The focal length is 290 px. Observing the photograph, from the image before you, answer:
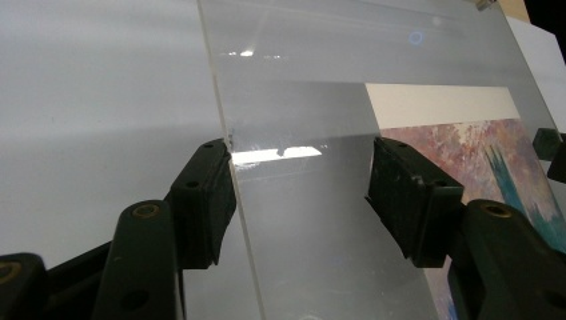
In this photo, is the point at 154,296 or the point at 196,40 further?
the point at 196,40

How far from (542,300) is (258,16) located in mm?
166

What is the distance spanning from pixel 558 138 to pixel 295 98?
19.7cm

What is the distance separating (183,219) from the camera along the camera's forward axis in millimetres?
78

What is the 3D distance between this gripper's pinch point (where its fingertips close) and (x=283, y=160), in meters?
0.033

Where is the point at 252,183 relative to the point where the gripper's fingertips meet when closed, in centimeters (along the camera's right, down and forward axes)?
(-1.8, 1.5, 2.0)

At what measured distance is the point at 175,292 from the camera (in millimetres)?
50

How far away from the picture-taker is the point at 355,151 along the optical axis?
163 mm

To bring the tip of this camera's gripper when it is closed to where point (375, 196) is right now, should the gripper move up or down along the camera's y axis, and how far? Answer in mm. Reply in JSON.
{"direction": "down", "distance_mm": 19}

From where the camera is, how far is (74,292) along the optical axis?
0.062 metres

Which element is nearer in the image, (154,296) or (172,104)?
(154,296)

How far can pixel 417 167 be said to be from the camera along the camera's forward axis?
0.291 feet

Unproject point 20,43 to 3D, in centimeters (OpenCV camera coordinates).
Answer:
(-10.0, -4.5, 11.0)

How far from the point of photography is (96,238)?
10.9 centimetres

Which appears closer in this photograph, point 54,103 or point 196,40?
point 54,103

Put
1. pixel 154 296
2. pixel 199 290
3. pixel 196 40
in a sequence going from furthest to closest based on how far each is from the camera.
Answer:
1. pixel 196 40
2. pixel 199 290
3. pixel 154 296

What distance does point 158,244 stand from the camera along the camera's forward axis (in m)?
0.061

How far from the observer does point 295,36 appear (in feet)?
0.560

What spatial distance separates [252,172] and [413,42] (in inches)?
6.47

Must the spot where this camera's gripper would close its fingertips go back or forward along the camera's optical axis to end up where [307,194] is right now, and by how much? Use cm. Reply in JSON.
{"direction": "forward", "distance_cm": 3.3}

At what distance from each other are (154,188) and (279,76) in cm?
8.6

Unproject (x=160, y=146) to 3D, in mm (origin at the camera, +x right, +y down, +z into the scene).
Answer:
(-53, -6, 126)

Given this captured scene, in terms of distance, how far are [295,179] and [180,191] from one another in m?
0.072

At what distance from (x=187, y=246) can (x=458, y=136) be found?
0.529 ft

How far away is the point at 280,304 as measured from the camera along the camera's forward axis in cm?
11.8

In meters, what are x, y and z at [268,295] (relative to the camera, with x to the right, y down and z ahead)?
(-0.006, 0.055, 0.118)

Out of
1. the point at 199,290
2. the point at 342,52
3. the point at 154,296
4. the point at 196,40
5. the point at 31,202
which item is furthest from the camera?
the point at 342,52
